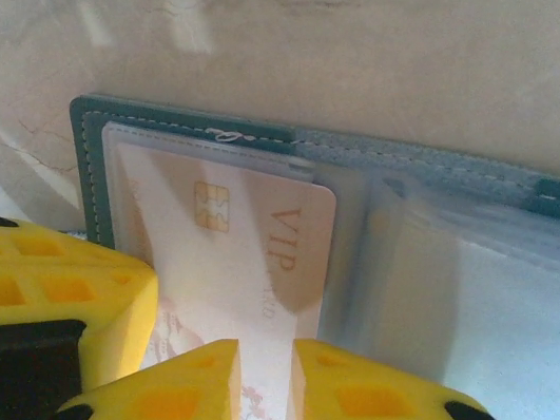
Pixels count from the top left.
Estimate, in the real 3D scene, the distance from the spot at pixel <262, 22> to the spot at pixel <480, 367>.
Roughly 7.4cm

What distance separates the spot at pixel <553, 154> from the spot at pixel <512, 25>?
Roughly 2.2cm

how far between the spot at pixel <456, 240> and the spot at pixel <212, 118>
Roughly 5.3cm

Please tell me the depth of the spot at pixel <262, 22> as seen from the camera.
Roughly 7.8cm

Is the spot at pixel <480, 367> at less than 10cm from the camera?
Yes

What's the depth of the spot at pixel <512, 25> in this frame?
Roughly 6.5cm

Range to the spot at pixel <456, 240>?
Roughly 7.0cm

Say the depth of the spot at pixel <212, 118>.
Roughly 8.8cm

